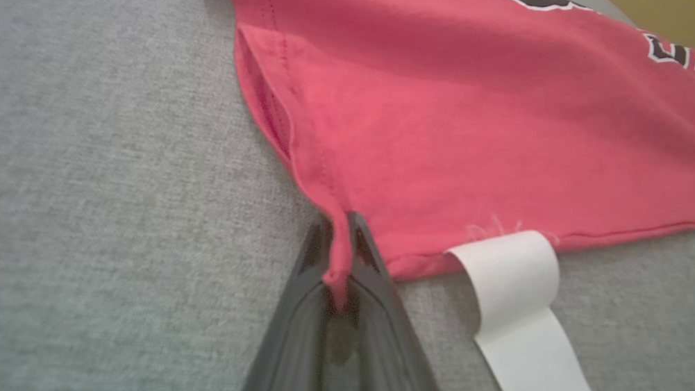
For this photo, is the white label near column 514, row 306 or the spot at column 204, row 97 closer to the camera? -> From the camera's viewpoint, the closer of the white label near column 514, row 306 and the spot at column 204, row 97 is the white label near column 514, row 306.
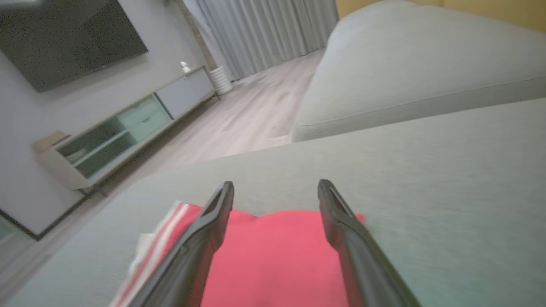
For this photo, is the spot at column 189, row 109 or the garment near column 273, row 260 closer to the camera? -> From the camera's viewpoint, the closer of the spot at column 189, row 109 and the garment near column 273, row 260 is the garment near column 273, row 260.
